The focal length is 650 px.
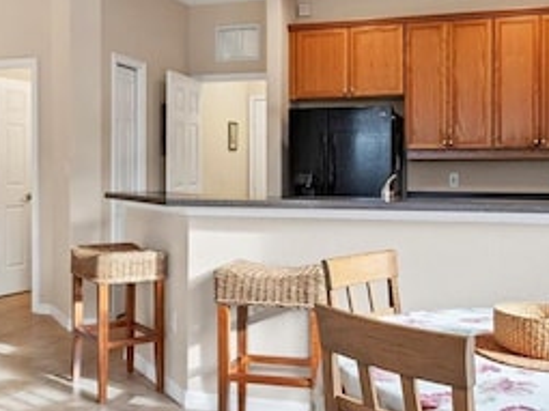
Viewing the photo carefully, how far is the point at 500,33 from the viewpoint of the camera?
17.5 feet

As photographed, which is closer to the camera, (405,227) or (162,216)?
(405,227)

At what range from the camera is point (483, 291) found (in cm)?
300

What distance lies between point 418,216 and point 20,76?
181 inches

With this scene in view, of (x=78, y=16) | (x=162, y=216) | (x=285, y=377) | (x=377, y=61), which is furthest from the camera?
(x=377, y=61)

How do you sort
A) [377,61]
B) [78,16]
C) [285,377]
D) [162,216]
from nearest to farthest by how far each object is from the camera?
[285,377]
[162,216]
[78,16]
[377,61]

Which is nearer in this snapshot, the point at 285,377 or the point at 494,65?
the point at 285,377

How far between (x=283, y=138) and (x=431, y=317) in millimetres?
3666

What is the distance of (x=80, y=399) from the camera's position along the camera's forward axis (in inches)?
136

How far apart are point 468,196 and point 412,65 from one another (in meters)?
1.21

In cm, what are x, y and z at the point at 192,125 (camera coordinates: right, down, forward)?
(-78, -75, 606)

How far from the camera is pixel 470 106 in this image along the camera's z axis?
17.8ft

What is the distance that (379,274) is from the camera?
7.24ft

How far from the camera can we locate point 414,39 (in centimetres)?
548

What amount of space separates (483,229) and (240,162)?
504cm

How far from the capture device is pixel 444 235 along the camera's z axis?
3.03 m

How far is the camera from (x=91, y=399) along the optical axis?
3475 mm

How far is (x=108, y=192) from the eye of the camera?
468 cm

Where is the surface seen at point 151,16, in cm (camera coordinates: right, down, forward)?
(-106, -163, 550)

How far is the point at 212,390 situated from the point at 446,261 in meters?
1.34

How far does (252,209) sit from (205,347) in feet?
2.53

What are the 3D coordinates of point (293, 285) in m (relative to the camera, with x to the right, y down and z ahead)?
(0.08, 0.34, 2.88)

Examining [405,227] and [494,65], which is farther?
[494,65]
